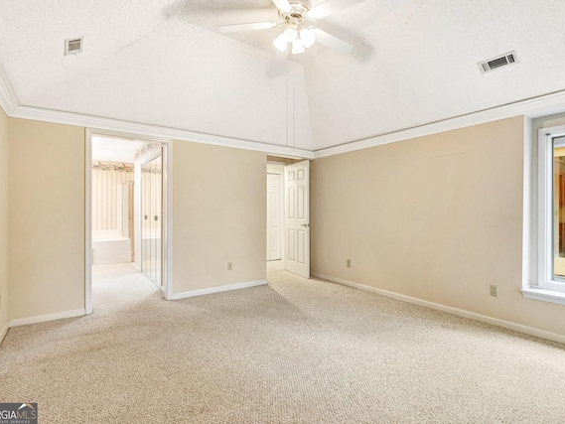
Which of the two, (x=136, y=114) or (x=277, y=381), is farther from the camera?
(x=136, y=114)

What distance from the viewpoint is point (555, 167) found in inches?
116

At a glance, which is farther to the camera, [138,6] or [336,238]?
[336,238]

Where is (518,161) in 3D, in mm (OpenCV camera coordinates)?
(2309, -493, 2908)

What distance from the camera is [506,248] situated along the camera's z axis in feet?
9.86

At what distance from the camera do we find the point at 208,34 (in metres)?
2.85

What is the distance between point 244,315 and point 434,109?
10.2ft

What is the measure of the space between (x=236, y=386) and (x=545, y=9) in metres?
3.35

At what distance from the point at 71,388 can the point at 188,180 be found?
104 inches

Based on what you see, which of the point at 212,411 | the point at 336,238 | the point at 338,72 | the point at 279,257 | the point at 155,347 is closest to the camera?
the point at 212,411

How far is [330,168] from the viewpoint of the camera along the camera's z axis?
5.07m

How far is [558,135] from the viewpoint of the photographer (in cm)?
287

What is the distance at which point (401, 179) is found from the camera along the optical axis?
13.0ft

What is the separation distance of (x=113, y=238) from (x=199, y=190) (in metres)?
3.84

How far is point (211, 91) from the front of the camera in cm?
358

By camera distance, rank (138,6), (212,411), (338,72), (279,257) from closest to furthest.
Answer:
1. (212,411)
2. (138,6)
3. (338,72)
4. (279,257)

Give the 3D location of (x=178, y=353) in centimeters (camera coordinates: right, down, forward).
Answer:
(-86, 116, 255)

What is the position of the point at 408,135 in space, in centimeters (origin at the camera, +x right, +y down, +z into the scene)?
(162, -98, 386)

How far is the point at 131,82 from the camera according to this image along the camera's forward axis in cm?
318

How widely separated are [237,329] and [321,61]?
9.80 feet

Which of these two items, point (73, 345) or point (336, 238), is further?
point (336, 238)

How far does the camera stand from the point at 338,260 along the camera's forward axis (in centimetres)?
495

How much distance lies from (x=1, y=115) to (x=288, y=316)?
3.34 metres
